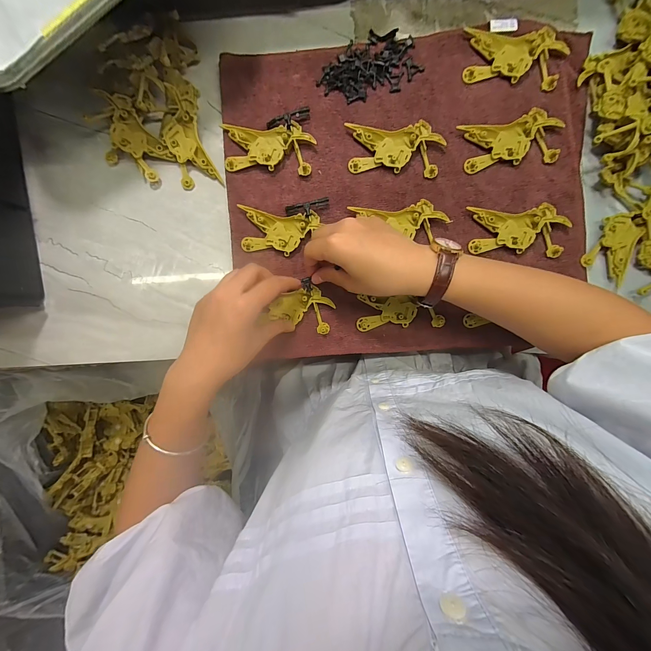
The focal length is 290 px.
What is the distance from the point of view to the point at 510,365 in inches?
15.76

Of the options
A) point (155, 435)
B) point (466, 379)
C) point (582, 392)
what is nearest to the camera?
point (582, 392)

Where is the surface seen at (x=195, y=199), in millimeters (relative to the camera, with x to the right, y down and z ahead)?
(-152, -147, 338)

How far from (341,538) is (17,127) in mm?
536

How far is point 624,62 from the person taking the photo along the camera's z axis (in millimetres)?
294

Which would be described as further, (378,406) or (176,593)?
(378,406)

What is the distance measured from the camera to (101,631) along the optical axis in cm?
17.2

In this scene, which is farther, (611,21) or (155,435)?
(611,21)

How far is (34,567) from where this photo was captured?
507 mm

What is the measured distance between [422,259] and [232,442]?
40.1 centimetres

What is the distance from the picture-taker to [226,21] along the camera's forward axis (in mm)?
321

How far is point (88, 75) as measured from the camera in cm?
32.1

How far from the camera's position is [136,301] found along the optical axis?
34.6 cm

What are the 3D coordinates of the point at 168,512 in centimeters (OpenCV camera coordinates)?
(-12.5, 14.9, 23.1)

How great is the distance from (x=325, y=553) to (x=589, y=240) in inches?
15.81

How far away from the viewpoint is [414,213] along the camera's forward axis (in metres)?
0.316

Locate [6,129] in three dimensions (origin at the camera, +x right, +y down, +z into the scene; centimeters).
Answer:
(-35.1, -21.5, 31.8)

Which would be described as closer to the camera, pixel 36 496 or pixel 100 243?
pixel 100 243

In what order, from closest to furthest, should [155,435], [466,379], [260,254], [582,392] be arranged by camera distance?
[582,392]
[155,435]
[466,379]
[260,254]

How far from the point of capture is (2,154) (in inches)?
11.99

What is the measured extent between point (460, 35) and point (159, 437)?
0.507 m

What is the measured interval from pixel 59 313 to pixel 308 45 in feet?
1.403

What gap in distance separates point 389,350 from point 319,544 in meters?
0.205
